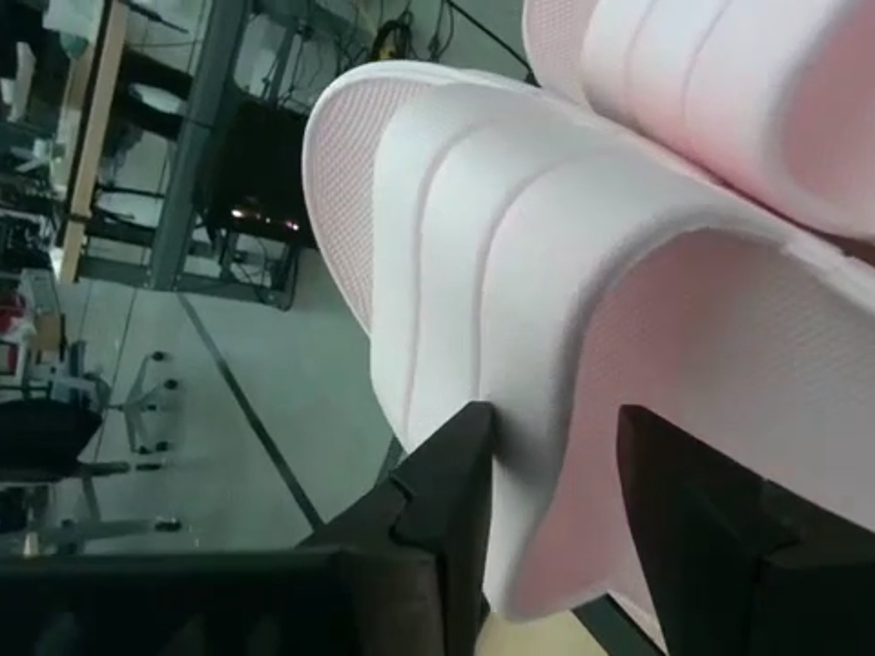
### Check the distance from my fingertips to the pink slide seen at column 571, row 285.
3.4cm

